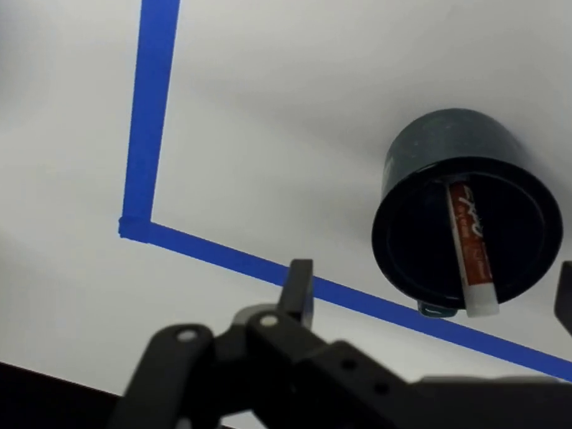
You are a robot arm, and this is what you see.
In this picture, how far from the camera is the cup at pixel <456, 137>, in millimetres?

258

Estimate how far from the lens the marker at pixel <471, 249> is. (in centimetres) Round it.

27

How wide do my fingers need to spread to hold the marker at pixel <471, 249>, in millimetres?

17

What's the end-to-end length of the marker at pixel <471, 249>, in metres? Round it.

0.08

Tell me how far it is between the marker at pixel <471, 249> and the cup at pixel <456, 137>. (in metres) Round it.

0.07

